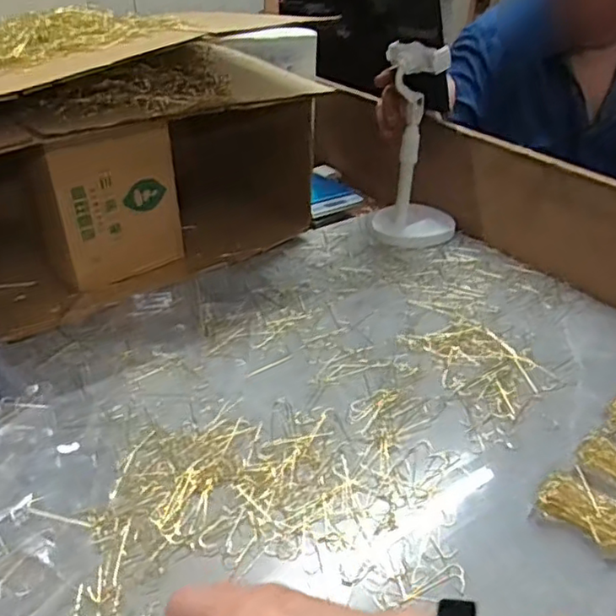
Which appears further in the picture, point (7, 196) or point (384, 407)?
point (7, 196)

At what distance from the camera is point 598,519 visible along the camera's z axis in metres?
0.47

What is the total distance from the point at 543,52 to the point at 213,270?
0.82 metres

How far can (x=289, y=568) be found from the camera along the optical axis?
44.7 centimetres

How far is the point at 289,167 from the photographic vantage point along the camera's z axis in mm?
898

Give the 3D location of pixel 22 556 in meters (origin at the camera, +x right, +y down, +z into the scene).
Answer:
(-0.205, 0.178, 0.441)

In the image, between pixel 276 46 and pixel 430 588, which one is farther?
pixel 276 46

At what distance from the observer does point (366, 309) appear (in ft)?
2.48

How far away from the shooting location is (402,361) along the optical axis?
0.66m

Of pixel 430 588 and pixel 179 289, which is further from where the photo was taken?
pixel 179 289

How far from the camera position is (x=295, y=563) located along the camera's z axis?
0.45 m

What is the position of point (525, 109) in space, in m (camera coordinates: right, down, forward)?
(0.440, -0.403, 1.234)

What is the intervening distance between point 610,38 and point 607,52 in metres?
0.03

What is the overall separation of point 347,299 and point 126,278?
28.1cm

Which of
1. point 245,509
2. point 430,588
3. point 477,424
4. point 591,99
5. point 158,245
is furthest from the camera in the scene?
point 591,99

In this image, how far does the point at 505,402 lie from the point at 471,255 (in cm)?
33.4

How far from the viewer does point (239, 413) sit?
0.59 metres

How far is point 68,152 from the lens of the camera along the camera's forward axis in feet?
2.20

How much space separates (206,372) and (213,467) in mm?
137

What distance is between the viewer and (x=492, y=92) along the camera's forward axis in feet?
4.09

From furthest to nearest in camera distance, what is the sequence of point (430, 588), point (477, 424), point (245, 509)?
point (477, 424) > point (245, 509) > point (430, 588)

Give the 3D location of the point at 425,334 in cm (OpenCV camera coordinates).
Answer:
(13.6, 3.1, 70.7)

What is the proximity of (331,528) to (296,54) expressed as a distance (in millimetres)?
816
